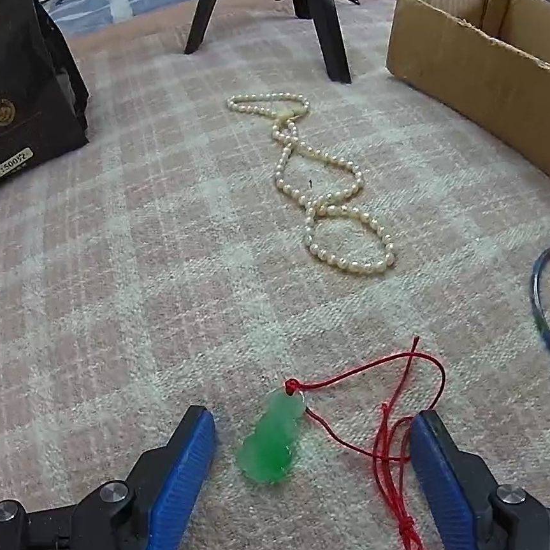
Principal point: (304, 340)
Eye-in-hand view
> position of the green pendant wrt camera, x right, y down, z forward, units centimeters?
-1.3, 4.2, 11.3
